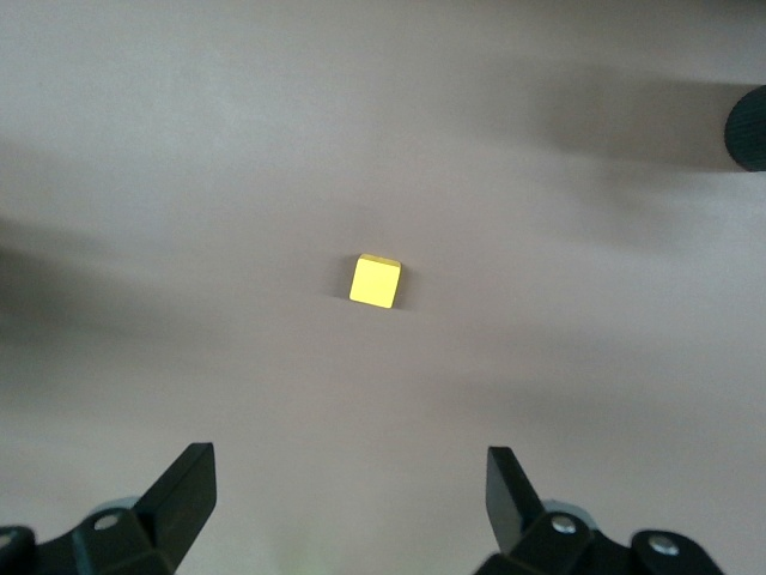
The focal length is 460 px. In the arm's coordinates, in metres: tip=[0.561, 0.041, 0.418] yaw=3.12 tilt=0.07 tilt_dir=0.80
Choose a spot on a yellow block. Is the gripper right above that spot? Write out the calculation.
Yellow block: at (376, 276)
Going straight down, the gripper lands at: (387, 288)
Gap right in the image ≈ -0.012 m
Gap up in the image ≈ 0.015 m
Image right, in the arm's axes = (cos(yaw), sin(yaw)) = (cos(3.12), sin(3.12)) = (-1.000, 0.022)
Image up, in the arm's axes = (-sin(yaw), cos(yaw)) = (-0.022, -1.000)
Move = gap right × image right + gap up × image up = -0.012 × (-1.000, 0.022) + 0.015 × (-0.022, -1.000) = (0.012, -0.015) m
Goal = tip + move = (0.561, 0.041) + (0.012, -0.015) = (0.573, 0.026) m
Length of the move = √(0.012² + (-0.015)²) = 0.019 m
Lined up (within 0.02 m)? 0.019 < 0.02, so yes
